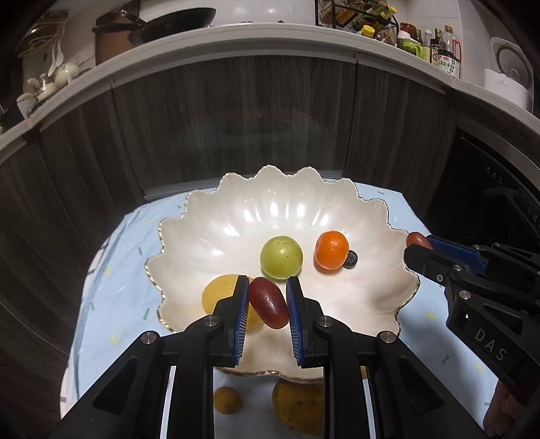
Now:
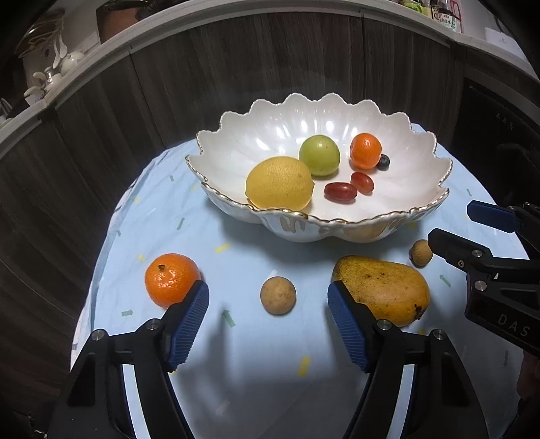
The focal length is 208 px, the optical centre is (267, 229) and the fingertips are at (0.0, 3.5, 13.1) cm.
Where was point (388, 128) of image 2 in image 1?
[361, 221]
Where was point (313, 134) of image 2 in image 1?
[282, 222]
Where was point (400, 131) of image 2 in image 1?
[372, 226]
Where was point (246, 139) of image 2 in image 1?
[213, 224]
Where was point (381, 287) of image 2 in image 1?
[309, 413]
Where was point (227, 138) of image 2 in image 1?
[193, 224]
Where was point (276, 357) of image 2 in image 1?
out of view
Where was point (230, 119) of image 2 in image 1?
[196, 199]
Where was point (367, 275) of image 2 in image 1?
[299, 401]
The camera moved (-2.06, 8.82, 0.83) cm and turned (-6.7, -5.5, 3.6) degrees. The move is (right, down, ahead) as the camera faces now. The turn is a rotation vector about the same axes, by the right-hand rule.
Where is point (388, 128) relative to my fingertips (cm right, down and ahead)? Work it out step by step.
Same point in image 1: (361, 221)
Lens distortion: too large to triangulate
Depth ~ 23.1 cm
Right of the camera ~ 17.1 cm
Down from the camera ~ -14.2 cm
Offset = (right, down, depth) - fingertips = (17.1, -14.2, 23.1) - (0.0, 3.5, 13.1) = (17.1, -17.7, 10.0) cm
Would the fingertips close on that exact spot? no
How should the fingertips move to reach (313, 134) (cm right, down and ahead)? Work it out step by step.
Same point in image 1: (282, 222)
Lens distortion: too large to triangulate
Depth ~ 28.9 cm
Right of the camera ~ 7.0 cm
Down from the camera ~ -14.6 cm
Offset = (right, down, depth) - fingertips = (7.0, -14.6, 28.9) - (0.0, 3.5, 13.1) = (7.0, -18.1, 15.8) cm
Would the fingertips close on that exact spot? no
